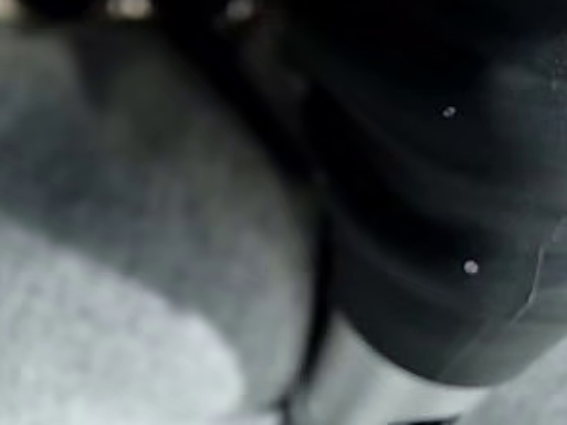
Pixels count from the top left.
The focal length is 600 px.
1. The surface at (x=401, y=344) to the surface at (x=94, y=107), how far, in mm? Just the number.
42
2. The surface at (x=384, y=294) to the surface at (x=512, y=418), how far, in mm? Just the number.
43
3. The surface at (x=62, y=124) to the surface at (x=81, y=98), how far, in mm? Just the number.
4
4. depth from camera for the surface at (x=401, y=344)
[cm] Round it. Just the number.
6
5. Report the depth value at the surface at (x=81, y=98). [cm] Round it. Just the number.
7
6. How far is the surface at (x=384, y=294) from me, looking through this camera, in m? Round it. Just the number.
0.06
